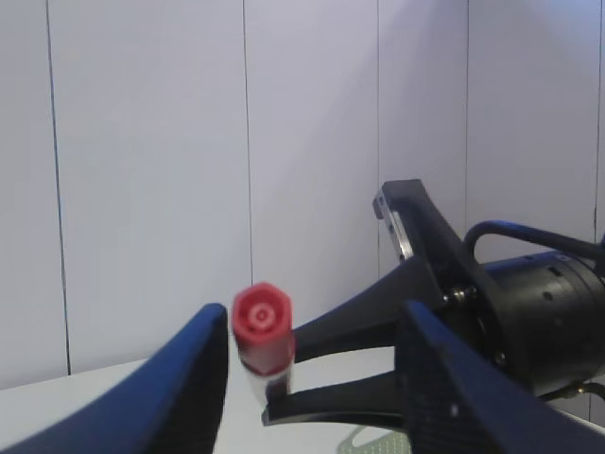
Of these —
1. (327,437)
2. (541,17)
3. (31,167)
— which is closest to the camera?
(327,437)

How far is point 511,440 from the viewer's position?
0.063 metres

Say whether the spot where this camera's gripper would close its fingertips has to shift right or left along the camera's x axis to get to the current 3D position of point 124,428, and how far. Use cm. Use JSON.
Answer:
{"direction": "left", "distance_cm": 2.8}

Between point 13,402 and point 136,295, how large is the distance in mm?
277

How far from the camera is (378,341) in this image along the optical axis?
7.13 inches

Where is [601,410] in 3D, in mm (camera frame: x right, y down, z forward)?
(673, 449, 1053)

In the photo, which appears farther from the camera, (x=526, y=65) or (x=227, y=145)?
(x=526, y=65)

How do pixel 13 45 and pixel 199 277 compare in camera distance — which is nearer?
pixel 13 45

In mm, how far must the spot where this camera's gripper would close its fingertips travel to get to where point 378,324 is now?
63

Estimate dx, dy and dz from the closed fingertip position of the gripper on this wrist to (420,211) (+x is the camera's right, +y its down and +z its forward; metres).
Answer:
(0.052, -0.032, 0.095)

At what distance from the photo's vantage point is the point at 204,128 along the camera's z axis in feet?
3.337

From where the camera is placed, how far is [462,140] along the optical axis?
56.99 inches

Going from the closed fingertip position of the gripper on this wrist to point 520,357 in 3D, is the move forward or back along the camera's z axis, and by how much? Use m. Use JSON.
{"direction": "forward", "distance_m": 0.051}

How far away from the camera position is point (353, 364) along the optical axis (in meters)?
0.931

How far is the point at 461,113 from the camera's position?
143.1cm

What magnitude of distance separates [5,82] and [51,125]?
0.098 meters

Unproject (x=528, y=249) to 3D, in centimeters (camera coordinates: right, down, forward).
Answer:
(59.5, 9.9, 123.5)

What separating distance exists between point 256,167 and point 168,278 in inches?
12.58

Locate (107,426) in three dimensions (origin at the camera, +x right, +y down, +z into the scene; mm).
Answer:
(-28, 31, 68)

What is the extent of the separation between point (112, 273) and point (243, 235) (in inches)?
11.60

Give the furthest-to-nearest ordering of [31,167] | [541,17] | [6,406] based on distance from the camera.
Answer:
[541,17] → [31,167] → [6,406]

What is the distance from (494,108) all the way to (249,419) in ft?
3.513

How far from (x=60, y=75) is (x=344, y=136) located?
26.14 inches

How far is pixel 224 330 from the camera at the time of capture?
11.2 centimetres

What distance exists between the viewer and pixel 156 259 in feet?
3.270

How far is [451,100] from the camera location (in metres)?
1.404

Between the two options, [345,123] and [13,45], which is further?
[345,123]
